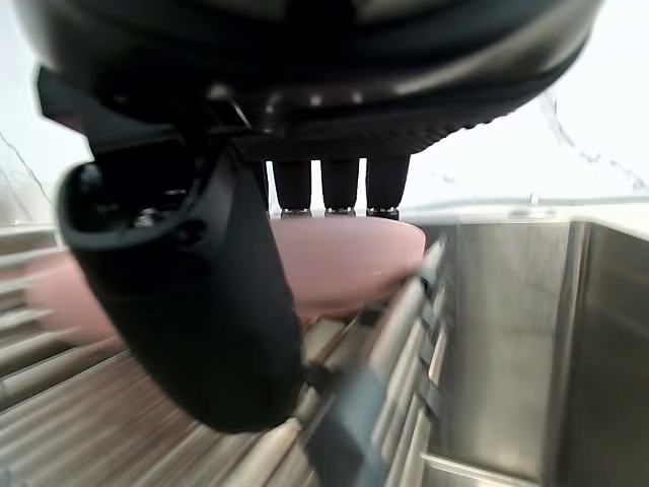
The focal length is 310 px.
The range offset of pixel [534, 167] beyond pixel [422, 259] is 8 inches.
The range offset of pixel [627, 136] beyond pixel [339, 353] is 8 inches.
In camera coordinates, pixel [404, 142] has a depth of 3 inches.
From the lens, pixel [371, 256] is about 4 inches away.
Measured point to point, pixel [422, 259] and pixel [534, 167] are 11 inches apart.
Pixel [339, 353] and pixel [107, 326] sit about 3 inches from each other.
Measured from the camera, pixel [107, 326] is 3 inches away.
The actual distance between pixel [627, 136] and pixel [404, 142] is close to 13 inches.
